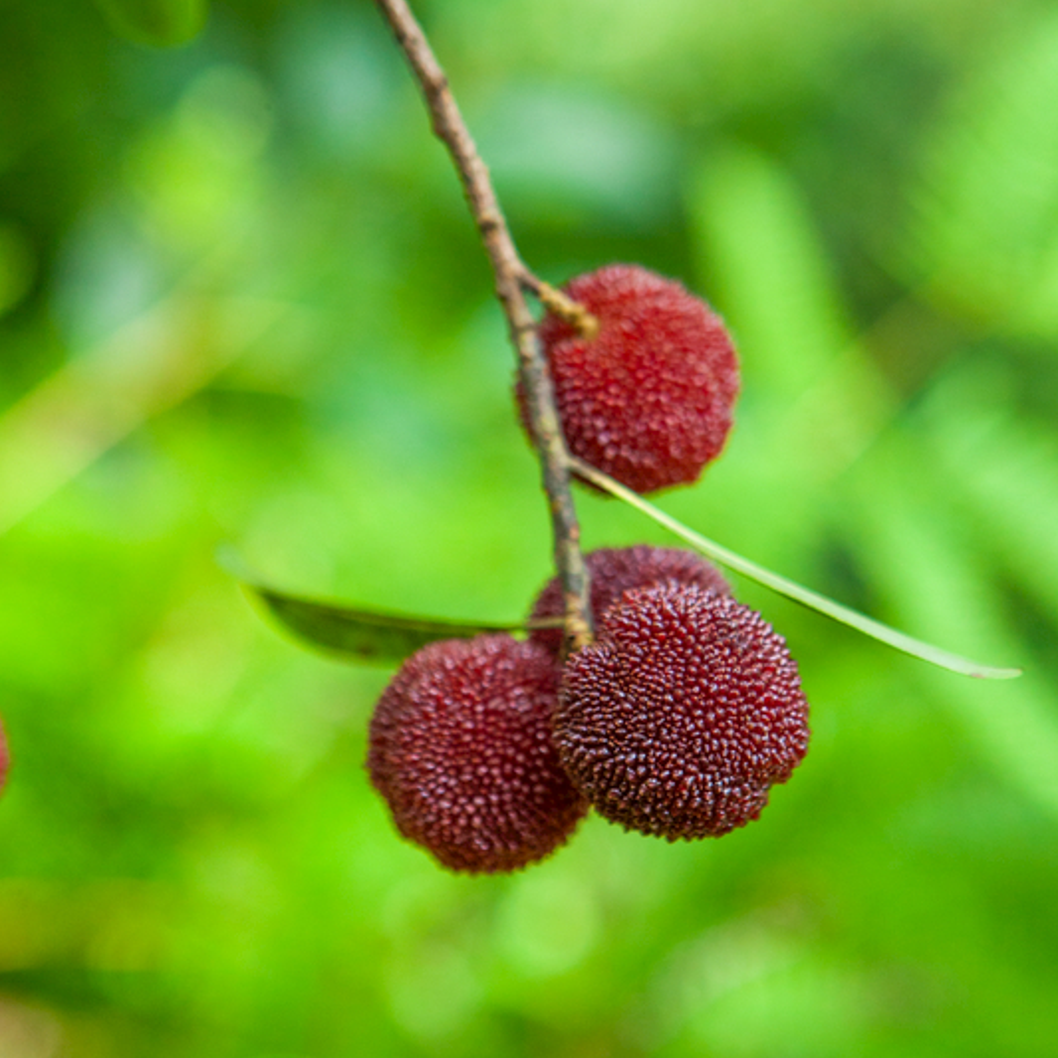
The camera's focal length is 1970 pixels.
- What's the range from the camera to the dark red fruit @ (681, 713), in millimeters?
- Depth: 165 mm.
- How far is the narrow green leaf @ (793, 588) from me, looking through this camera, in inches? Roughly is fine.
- That's 6 in.
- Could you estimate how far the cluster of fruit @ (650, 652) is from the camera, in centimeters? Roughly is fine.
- Around 17 cm.
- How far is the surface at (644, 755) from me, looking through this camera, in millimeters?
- 165 mm or so.
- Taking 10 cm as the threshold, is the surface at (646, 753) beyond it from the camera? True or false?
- True
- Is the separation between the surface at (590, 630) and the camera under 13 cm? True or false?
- False
